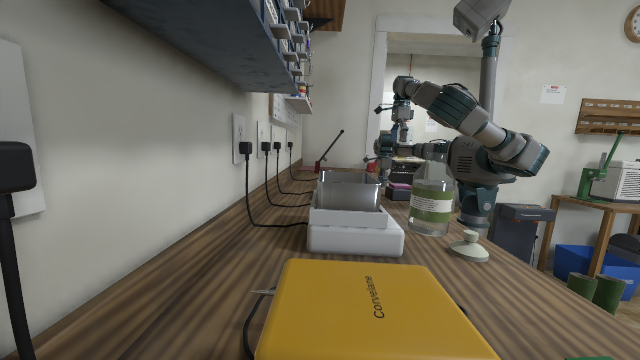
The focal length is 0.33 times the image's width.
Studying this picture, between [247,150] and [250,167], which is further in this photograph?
[250,167]

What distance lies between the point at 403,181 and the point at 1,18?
4.043 m

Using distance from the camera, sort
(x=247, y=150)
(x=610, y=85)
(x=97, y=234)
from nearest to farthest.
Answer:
(x=97, y=234) → (x=247, y=150) → (x=610, y=85)

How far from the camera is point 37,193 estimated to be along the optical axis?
0.163 metres

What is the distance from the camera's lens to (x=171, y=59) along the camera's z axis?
0.306m

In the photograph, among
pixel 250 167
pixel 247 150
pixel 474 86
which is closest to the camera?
pixel 247 150

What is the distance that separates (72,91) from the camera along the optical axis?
0.620 feet

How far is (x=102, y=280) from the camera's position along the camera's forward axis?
224 millimetres

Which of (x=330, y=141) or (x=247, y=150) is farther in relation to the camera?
(x=330, y=141)

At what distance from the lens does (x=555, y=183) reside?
6.834ft

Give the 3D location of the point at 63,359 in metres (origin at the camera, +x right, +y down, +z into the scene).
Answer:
(-0.198, 0.139, 0.176)

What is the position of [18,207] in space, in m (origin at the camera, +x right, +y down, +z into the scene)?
(-0.203, 0.019, 0.154)

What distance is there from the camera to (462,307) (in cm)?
31.7

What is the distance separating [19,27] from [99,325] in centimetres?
23.9

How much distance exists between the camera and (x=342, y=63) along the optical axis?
1.953m

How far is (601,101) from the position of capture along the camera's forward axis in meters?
1.948

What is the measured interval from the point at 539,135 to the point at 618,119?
652mm

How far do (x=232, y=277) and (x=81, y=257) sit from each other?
0.661ft

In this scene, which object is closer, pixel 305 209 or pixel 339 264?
pixel 339 264

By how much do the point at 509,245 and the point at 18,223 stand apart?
2.795 metres

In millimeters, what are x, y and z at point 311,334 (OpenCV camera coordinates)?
(-5, 84, 124)

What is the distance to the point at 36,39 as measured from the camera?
0.164m

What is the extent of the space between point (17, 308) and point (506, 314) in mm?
492
